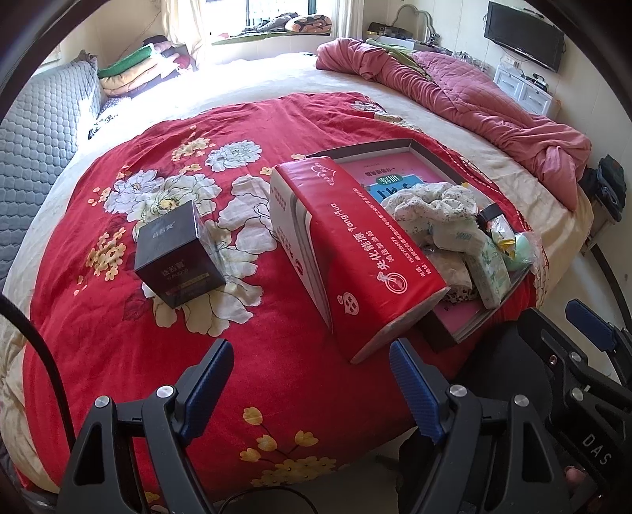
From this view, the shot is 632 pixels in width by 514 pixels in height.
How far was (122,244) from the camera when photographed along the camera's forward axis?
0.883 feet

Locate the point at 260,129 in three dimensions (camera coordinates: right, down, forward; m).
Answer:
(-0.112, -0.312, 0.440)

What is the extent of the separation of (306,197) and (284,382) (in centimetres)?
15.7

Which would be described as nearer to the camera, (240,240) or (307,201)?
(307,201)

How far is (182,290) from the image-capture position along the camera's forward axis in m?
0.227

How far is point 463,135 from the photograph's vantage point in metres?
0.506

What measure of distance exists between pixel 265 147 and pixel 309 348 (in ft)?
1.195

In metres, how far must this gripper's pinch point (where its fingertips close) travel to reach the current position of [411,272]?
0.083

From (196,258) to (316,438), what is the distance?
0.647 ft

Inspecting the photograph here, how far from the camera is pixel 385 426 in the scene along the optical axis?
19.2 centimetres

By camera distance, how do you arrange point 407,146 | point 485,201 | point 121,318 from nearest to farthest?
point 121,318
point 485,201
point 407,146

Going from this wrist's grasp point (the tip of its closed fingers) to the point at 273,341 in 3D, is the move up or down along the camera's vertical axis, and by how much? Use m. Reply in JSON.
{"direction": "down", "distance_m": 0.025}

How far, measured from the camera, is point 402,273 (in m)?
0.158

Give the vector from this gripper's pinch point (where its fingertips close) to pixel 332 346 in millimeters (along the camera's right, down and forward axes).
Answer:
(18, 29, 84)

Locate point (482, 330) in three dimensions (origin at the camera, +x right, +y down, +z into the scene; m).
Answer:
(0.204, 0.065, 0.237)

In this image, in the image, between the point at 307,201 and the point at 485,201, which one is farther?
the point at 485,201

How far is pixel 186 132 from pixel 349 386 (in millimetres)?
586

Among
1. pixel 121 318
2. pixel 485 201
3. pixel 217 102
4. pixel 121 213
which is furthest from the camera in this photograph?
pixel 217 102

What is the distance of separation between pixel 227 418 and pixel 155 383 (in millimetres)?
85

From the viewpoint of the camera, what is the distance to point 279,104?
52.3cm

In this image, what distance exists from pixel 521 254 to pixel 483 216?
8.0 centimetres

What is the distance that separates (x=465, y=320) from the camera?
0.729 feet

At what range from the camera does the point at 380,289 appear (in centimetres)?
14.9

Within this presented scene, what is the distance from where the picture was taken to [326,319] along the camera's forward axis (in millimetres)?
214

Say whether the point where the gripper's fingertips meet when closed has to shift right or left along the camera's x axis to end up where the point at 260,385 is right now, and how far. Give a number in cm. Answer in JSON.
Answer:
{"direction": "left", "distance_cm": 4.6}

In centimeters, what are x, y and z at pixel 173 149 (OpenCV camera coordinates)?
(-30.6, -27.9, 41.3)

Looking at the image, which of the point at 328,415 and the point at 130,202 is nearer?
the point at 328,415
